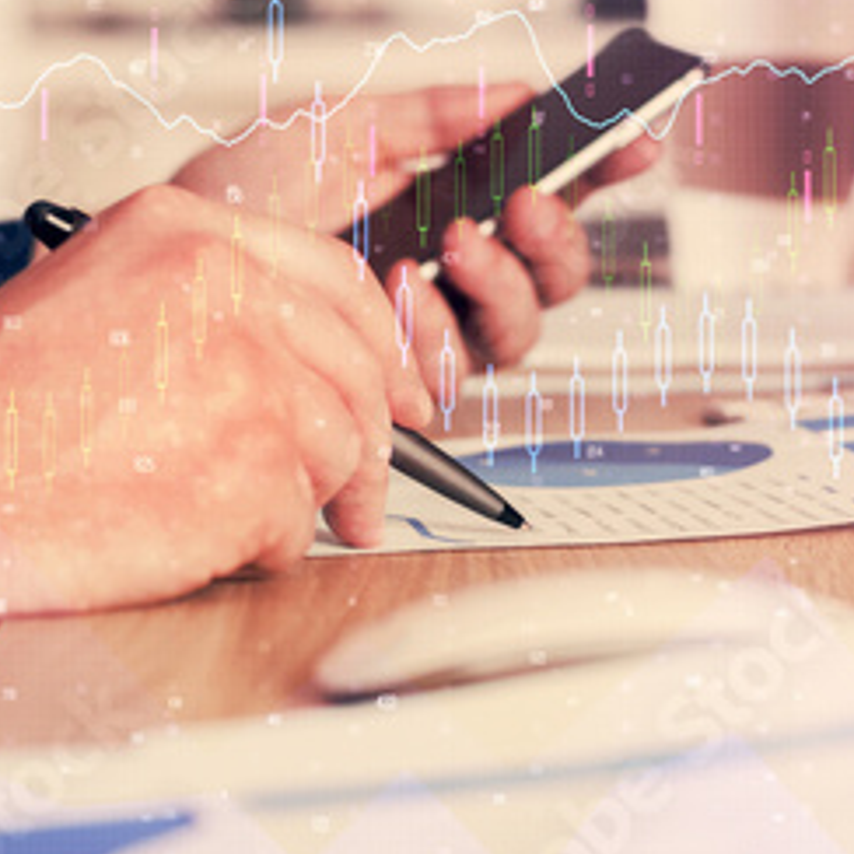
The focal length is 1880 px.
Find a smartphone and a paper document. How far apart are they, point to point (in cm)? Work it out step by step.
Smartphone: at (533, 148), depth ≈ 50.7 cm
Paper document: at (838, 463), depth ≈ 50.4 cm
Offset across the image ≈ 11.7 cm
Depth offset = 50.7 - 50.4 = 0.3 cm
Straight-line distance = √(offset across the image² + depth offset²) = √(11.7² + 0.3²) = 11.7 cm
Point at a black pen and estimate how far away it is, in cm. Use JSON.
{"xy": [407, 439], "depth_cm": 46.3}
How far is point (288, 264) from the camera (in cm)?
45.0
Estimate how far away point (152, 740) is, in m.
0.342
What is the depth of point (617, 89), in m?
0.497
